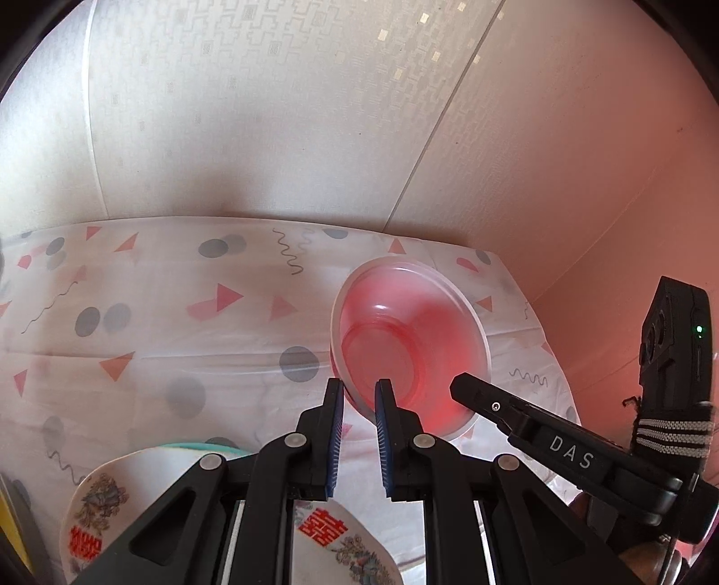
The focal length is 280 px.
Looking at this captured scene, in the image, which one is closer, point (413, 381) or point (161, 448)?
point (161, 448)

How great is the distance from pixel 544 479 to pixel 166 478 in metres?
0.338

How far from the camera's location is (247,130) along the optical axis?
8.56 inches

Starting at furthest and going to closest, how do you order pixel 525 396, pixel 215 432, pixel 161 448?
pixel 525 396
pixel 215 432
pixel 161 448

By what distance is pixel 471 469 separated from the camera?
0.070 metres

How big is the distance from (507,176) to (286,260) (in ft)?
1.177

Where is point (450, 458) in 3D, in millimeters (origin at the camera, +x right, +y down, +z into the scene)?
(27, 42, 70)

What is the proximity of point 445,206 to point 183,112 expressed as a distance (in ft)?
1.215

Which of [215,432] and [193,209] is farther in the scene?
[193,209]

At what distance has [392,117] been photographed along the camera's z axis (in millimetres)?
247

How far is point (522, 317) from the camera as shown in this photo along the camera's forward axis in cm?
33.4

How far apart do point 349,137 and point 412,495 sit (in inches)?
12.38

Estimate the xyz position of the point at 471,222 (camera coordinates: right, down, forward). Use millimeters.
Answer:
(195, -157, 428)

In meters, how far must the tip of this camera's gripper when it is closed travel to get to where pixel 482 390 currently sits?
0.067

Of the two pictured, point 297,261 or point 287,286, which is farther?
point 297,261

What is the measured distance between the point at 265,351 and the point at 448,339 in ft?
0.455

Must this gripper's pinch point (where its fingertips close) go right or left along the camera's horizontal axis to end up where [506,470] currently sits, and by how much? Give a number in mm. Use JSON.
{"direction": "right", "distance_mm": 43}

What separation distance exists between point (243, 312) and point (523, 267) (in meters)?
0.670

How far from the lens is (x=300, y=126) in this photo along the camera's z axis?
233 mm

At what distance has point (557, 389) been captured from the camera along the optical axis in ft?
0.926

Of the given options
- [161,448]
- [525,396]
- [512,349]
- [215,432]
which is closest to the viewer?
[161,448]

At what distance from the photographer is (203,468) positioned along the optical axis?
0.202 ft

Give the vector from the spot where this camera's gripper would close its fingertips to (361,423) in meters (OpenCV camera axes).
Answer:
(0.003, 0.047, 0.067)

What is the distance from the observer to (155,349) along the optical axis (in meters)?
0.172

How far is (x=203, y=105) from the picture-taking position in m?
0.175

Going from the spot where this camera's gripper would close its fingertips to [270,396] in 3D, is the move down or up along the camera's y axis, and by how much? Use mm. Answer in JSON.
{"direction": "down", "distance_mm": 24}

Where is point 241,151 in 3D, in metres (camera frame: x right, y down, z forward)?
(-0.123, -0.171, 0.235)
